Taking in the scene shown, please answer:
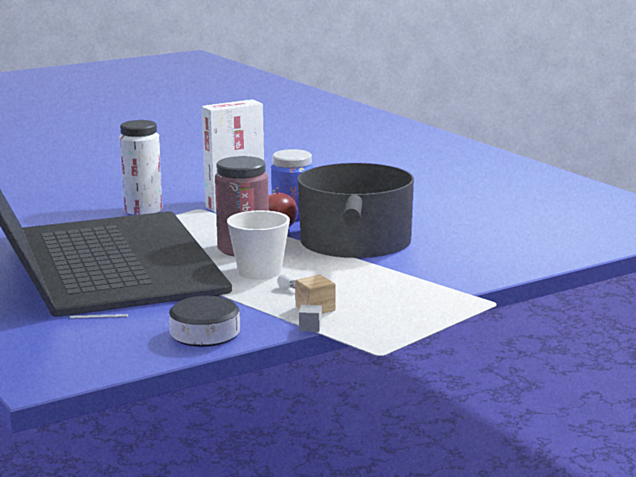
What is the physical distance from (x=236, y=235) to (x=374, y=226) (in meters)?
0.208

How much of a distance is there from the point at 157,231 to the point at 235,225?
7.30 inches

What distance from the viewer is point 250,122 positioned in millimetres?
1967

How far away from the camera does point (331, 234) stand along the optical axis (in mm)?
1764

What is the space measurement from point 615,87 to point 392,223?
2483 mm

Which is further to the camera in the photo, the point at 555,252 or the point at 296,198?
the point at 296,198

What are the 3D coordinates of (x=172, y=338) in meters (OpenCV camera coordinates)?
(-0.176, 0.121, 1.505)

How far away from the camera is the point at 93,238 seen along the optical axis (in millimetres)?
1822

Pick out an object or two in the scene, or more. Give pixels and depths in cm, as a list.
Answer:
- jar (141, 167): 193.1 cm
- cube (316, 292): 155.7 cm

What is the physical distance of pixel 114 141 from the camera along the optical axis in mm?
2420

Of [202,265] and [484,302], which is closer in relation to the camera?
[484,302]

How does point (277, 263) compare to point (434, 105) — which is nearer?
point (277, 263)

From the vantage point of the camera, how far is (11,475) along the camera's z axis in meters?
2.426

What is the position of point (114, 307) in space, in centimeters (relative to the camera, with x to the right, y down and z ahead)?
(-26.0, 8.8, 158.9)

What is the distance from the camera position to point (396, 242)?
178.3 centimetres

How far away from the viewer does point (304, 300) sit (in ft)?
5.142

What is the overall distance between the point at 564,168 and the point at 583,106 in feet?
0.709

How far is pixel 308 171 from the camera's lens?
6.094 feet
